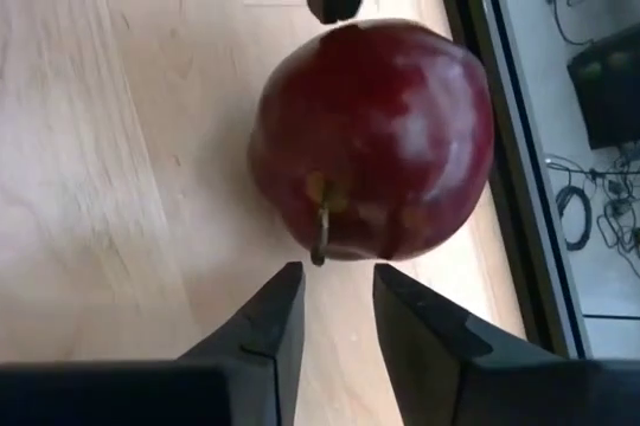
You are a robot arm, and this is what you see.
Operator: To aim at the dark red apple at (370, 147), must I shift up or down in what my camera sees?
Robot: up
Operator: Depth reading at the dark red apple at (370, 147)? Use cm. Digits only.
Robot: 9.3
